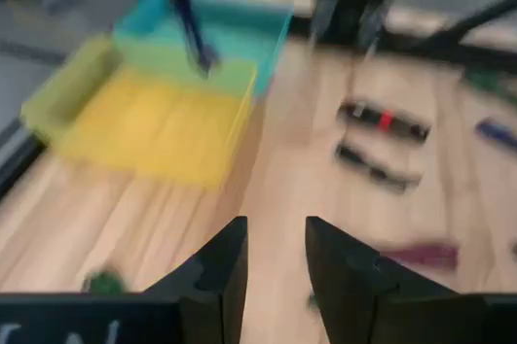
What left-right shift would put the TCP in line with the yellow bin located at (127, 112)? A rough figure will do. Answer in a sentence. Seen from the wrist camera, the yellow bin located at (127, 112) is offset from the fingertips by 0.19 m to the left.
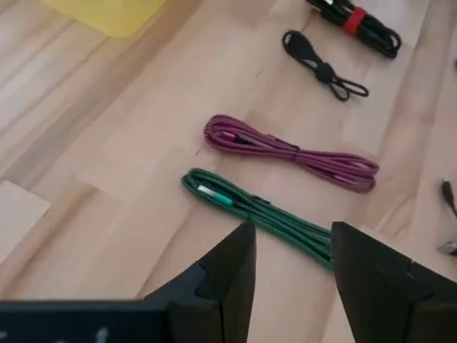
What left-right shift would put the TCP in line with the yellow bin located at (116, 16)? A rough figure will do. Answer in a sentence. Seen from the wrist camera, the yellow bin located at (116, 16) is offset from the fingertips by 0.16 m to the left.
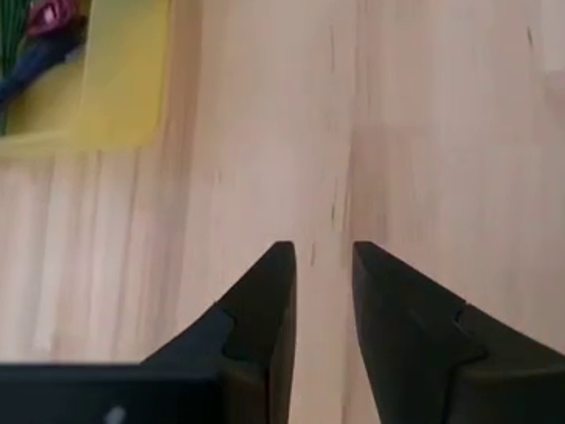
What left-right shift would put the TCP in line with the yellow bin located at (87, 107)? A rough figure will do. Answer in a sentence. Seen from the wrist camera, the yellow bin located at (87, 107) is offset from the fingertips by 0.12 m to the left.
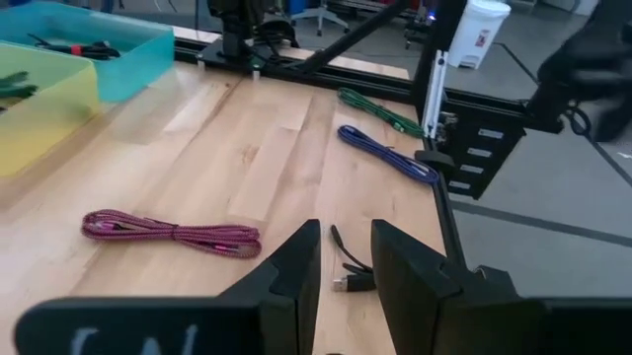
What left-right shift would put the TCP in line with the yellow bin located at (40, 118)? A rough figure will do. Answer in a sentence. Seen from the wrist camera, the yellow bin located at (40, 118) is offset from the fingertips by 0.33 m to the left.
